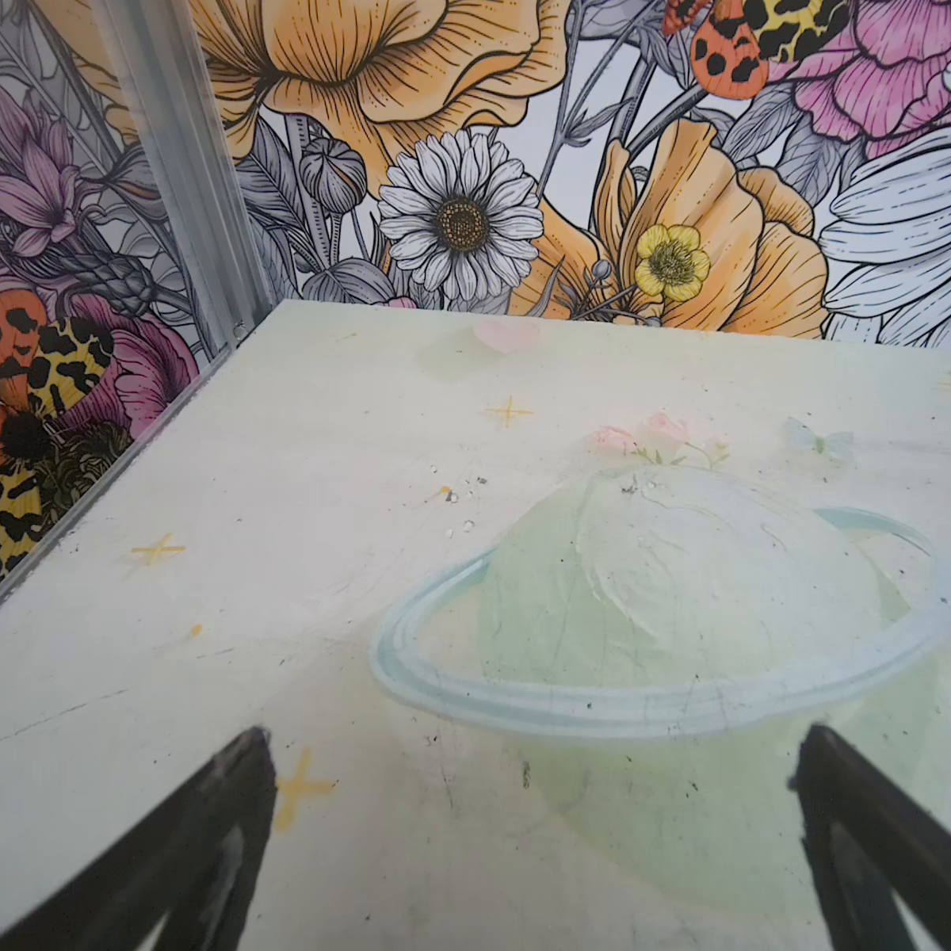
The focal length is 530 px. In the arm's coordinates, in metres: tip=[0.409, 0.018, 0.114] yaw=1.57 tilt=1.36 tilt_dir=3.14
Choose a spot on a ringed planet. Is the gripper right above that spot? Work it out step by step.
Ringed planet: at (662, 628)
Going straight down, the gripper lands at: (525, 931)
Offset right in the picture ≈ 0.059 m
Offset up in the picture ≈ 0.098 m
Picture right, in the arm's axes = (cos(yaw), sin(yaw)) = (cos(1.57), sin(1.57)) = (0.001, 1.000)
Picture up, in the arm's axes = (-sin(yaw), cos(yaw)) = (-1.000, 0.001)
Move = offset right * picture right + offset up * picture up = 0.059 * (0.001, 1.000) + 0.098 * (-1.000, 0.001) = (-0.098, 0.059) m
New position = tip + move = (0.409, 0.018) + (-0.098, 0.059) = (0.311, 0.077) m
Length of the move = sqrt((-0.098)^2 + 0.059^2) = 0.114 m
Lined up (within 0.02 m)? 0.114 >= 0.02, so no
